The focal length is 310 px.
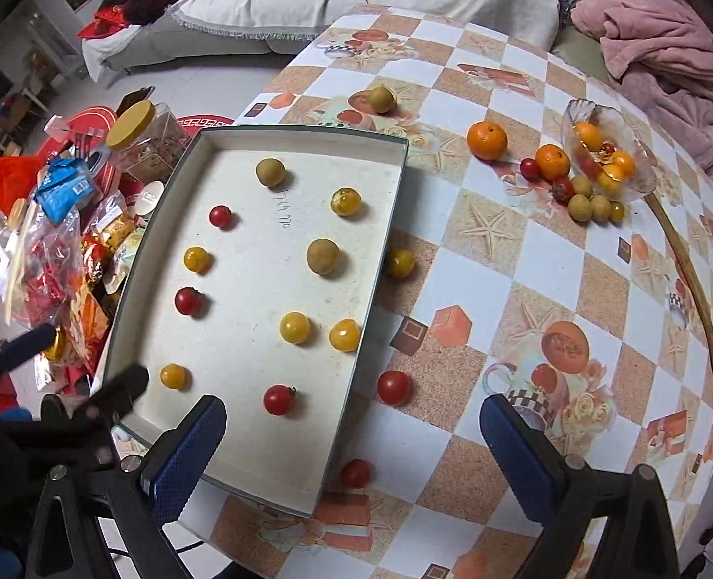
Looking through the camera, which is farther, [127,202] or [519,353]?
[127,202]

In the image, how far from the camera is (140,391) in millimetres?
121

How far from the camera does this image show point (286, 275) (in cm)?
23.2

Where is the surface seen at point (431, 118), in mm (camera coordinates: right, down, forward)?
(77, -177, 271)

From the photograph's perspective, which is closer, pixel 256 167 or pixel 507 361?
pixel 507 361

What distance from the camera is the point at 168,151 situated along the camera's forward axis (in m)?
0.430

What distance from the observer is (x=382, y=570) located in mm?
164

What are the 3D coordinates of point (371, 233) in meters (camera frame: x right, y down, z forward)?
(0.012, -0.044, 0.238)

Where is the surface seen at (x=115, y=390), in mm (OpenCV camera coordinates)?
(-113, 45, 103)

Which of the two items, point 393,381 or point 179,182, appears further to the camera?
point 179,182

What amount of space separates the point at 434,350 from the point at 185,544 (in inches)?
11.48

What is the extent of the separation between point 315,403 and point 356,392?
0.031 m

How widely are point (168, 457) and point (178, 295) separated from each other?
179mm

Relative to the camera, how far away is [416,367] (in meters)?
0.211

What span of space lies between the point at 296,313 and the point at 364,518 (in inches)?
6.49

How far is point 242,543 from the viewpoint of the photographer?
17.3cm

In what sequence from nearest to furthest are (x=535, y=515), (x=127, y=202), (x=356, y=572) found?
(x=535, y=515) → (x=356, y=572) → (x=127, y=202)

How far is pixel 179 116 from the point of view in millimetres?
1108

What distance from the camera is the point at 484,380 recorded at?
0.203 m

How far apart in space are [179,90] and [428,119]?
65.14 inches

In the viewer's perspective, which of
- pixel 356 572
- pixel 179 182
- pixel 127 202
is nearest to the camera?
pixel 356 572

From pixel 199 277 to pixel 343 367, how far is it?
146 millimetres

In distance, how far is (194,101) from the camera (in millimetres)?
1126
